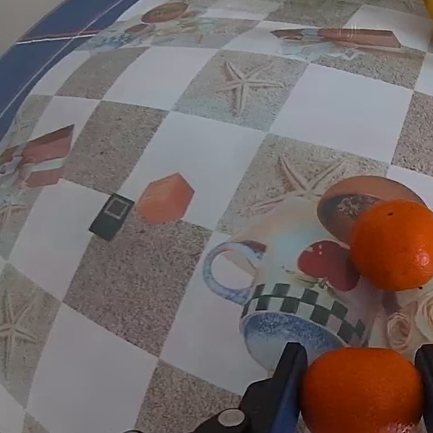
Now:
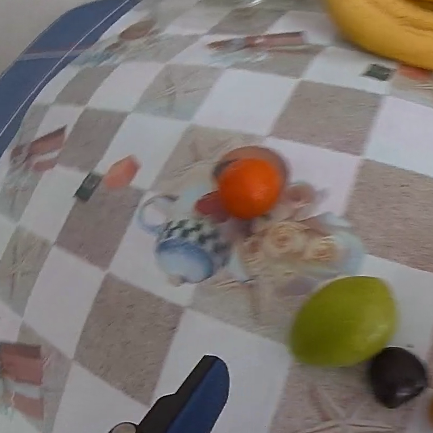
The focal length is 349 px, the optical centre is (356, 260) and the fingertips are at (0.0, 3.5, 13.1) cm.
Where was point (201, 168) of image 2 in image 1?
[298, 202]
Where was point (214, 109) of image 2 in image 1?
[302, 116]
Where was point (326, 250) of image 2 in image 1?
out of view
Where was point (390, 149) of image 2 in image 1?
out of view
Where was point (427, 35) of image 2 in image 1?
out of view
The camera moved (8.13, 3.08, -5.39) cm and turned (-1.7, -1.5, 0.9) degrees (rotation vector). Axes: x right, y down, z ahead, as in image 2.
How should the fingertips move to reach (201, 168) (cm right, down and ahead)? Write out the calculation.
Same point in image 1: (298, 202)
Lens distortion: too large to triangulate
Estimated depth ≈ 21.2 cm
Right of the camera ≈ -10.4 cm
Down from the camera ≈ -6.2 cm
From the fingertips = (right, down, depth) − fingertips = (-10.4, -6.2, 21.2) − (0.0, 3.5, 13.1) = (-10.4, -9.7, 8.1) cm
Between the fingers? no
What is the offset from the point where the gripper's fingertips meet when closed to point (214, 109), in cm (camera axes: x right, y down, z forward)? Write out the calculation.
Same point in image 1: (302, 116)
Lens distortion: too large to triangulate
Estimated depth ≈ 23.0 cm
Right of the camera ≈ -10.7 cm
Down from the camera ≈ -11.4 cm
From the fingertips = (right, down, depth) − fingertips = (-10.7, -11.4, 23.0) − (0.0, 3.5, 13.1) = (-10.7, -14.9, 9.9) cm
Between the fingers? no
